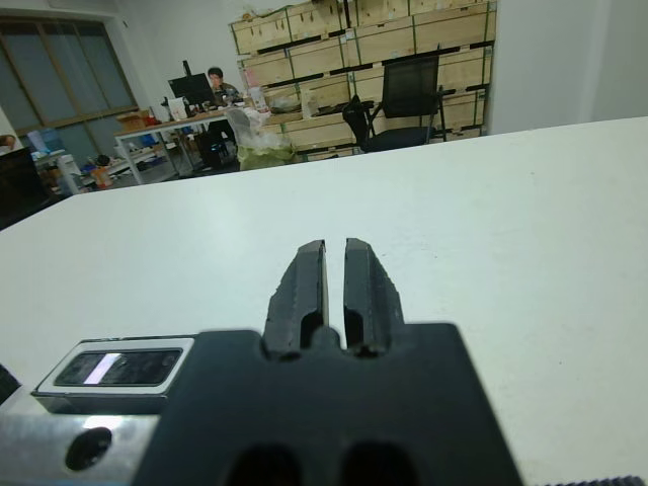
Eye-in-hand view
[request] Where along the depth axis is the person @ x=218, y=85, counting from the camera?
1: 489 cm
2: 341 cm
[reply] 2
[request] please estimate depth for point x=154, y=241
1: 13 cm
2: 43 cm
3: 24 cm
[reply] 2
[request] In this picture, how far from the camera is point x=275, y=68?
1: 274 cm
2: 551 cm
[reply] 1
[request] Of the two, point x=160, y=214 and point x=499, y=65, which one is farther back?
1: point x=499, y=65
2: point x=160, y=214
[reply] 1
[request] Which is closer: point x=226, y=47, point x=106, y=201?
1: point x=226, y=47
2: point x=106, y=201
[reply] 2
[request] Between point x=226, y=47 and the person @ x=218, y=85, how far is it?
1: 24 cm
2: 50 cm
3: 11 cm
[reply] 2
